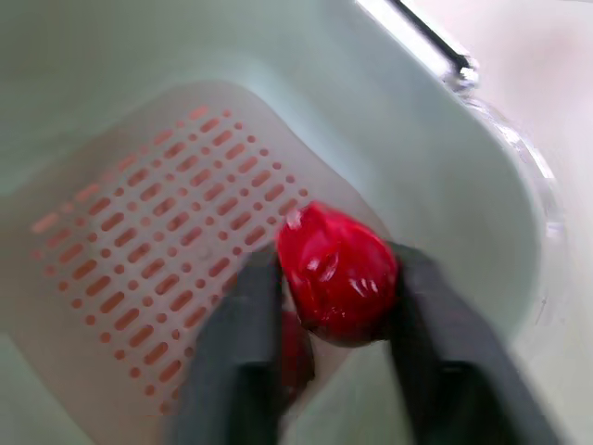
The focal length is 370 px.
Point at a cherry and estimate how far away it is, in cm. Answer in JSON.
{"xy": [335, 271], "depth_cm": 7.1}
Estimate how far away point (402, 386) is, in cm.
7.0
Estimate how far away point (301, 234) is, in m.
0.077
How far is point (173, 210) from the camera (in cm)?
15.0
